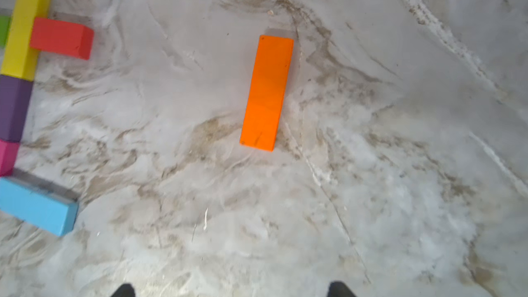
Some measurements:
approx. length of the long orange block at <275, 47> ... 8.7 cm
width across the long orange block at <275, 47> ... 2.9 cm
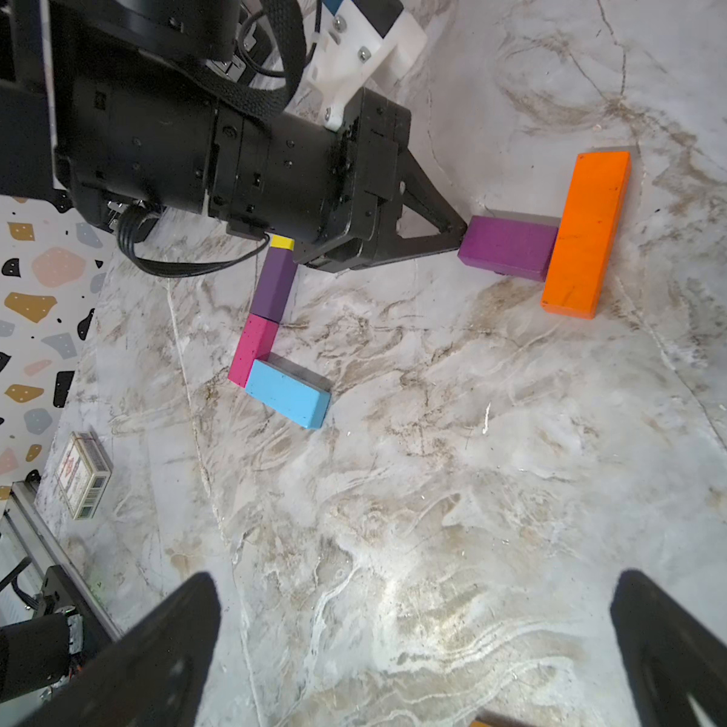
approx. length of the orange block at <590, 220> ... 9.0 cm
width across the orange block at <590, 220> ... 3.0 cm
